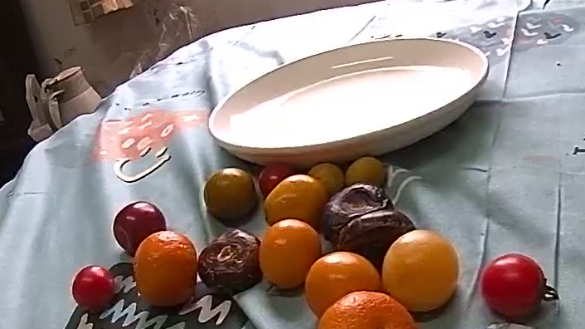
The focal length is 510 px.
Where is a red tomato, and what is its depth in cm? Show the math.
Position in the image: (512, 284)
Endpoints: (485, 303), (541, 269)
Size in pixels = sqrt((541 - 485)**2 + (303 - 269)**2) = 66 px
True size ~ 3.1 cm
Depth = focal length * true size / size in pixels = 510 * 3.1 / 66 = 24.0 cm
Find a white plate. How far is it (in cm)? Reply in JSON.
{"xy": [374, 97], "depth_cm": 47.1}
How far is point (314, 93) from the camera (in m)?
0.519
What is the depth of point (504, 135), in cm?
36.0
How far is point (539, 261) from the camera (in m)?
0.249
